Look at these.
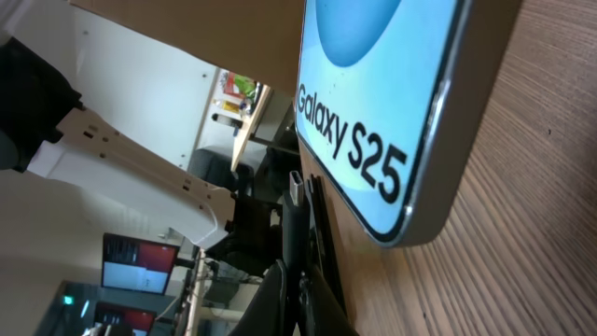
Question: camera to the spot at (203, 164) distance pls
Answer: 278.2 centimeters

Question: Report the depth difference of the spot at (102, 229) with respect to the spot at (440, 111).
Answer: 304.8 centimeters

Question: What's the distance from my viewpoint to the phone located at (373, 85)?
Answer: 5.0 centimeters

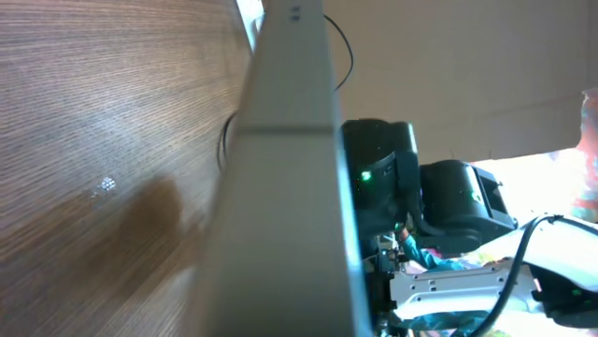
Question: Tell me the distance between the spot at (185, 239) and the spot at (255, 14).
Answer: 37.4 centimeters

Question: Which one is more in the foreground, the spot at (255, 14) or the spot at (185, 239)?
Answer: the spot at (185, 239)

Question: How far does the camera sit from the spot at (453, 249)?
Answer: 26.4 centimeters

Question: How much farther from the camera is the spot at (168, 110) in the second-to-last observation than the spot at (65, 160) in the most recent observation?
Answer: 238.5 centimeters

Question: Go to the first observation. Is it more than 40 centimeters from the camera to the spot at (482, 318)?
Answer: no

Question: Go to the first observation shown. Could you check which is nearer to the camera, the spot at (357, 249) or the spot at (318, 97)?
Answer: the spot at (318, 97)

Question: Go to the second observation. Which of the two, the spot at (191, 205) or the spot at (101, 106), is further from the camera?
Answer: the spot at (191, 205)

